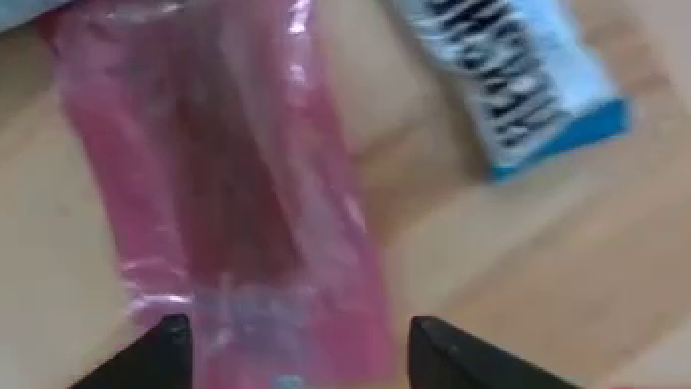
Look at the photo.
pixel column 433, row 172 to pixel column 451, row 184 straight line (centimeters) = 0.5
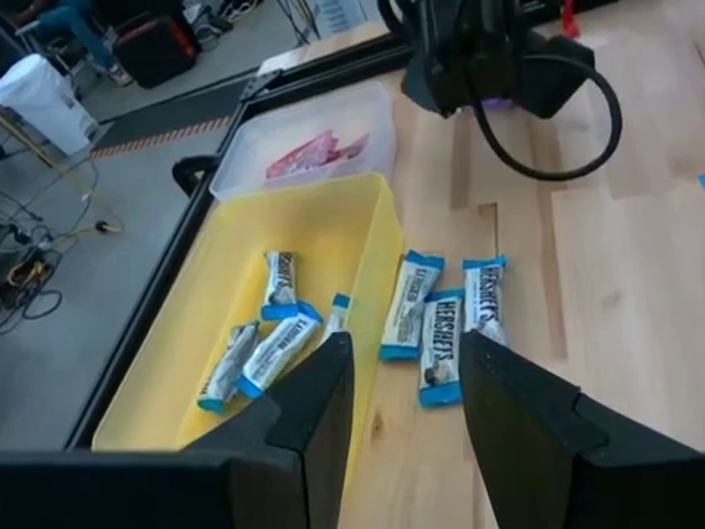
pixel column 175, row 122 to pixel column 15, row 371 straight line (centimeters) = 186.6
